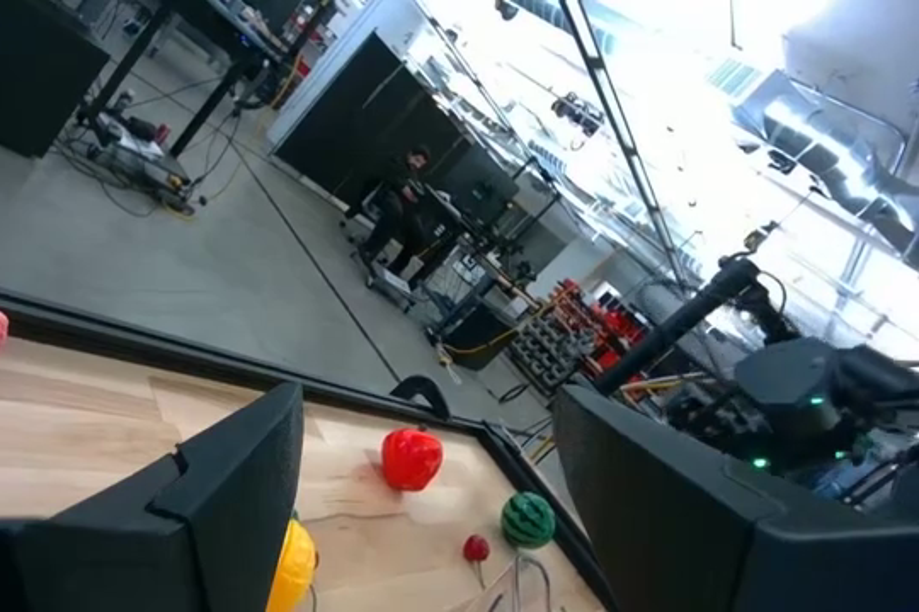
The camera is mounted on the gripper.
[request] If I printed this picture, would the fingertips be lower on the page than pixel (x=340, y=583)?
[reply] no
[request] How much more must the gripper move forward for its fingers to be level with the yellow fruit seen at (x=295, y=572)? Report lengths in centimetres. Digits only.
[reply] 12.3
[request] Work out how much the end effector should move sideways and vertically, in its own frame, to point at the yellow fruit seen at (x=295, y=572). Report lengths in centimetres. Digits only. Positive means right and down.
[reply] [-5.5, 16.7]
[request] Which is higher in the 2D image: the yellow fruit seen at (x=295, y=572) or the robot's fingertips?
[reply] the robot's fingertips
